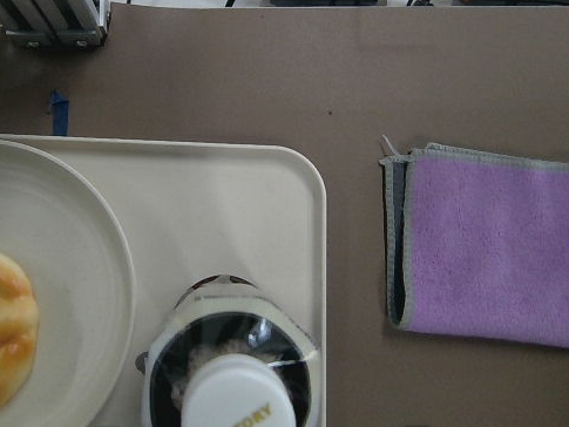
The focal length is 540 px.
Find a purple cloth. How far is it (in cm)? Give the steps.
Position in the image: (490, 249)
Edge pixels: (481, 151), (481, 337)
Apparent span = 337 - 151 = 186 px
Actual span: about 11.7 cm
Distance from the camera = focal length * actual span / apparent span = 540 * 11.7 / 186 = 34.0 cm
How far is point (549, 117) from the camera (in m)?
0.375
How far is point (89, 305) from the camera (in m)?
0.342
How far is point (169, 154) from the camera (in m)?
0.366
